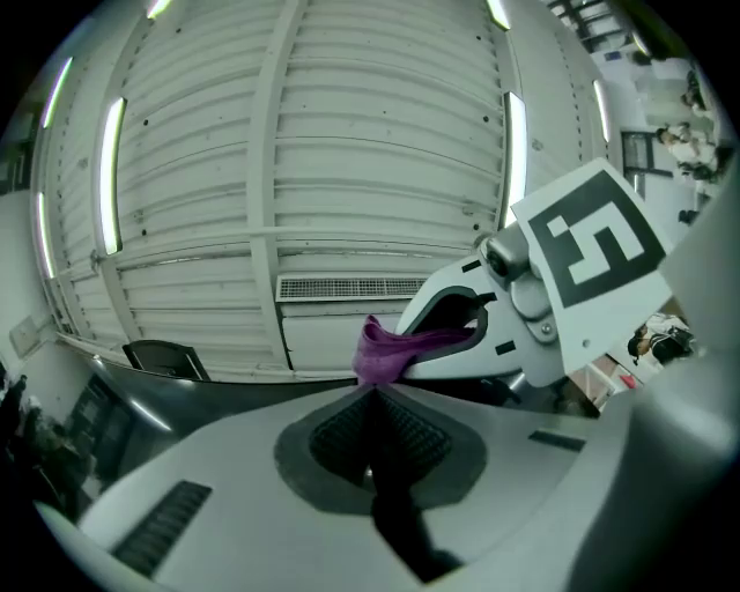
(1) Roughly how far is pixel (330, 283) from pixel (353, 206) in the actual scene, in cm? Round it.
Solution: 58 centimetres
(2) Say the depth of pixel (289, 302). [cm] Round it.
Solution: 107 centimetres
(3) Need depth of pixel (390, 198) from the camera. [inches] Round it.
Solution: 46 inches
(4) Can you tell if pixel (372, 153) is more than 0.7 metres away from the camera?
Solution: yep
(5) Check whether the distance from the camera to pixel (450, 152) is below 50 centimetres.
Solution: nope
